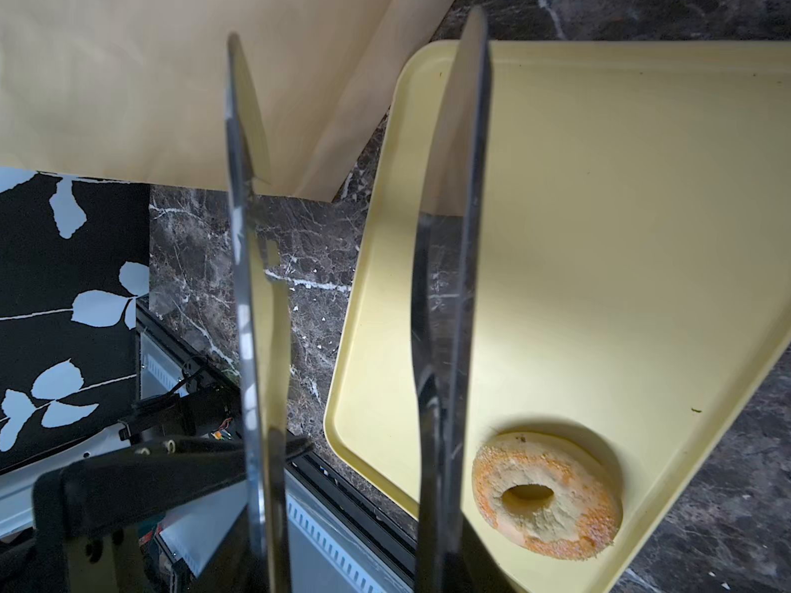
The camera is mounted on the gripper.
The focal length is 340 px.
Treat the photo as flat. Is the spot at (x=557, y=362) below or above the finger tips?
above
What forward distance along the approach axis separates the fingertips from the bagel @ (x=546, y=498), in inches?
4 inches
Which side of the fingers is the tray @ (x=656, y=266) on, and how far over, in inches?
8 inches to the right
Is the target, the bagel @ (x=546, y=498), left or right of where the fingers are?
right
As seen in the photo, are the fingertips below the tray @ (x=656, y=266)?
yes
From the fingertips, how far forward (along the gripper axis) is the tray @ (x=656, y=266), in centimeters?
14 centimeters
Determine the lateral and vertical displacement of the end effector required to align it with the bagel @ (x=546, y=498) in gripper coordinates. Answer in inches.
6 inches to the right / 6 inches down
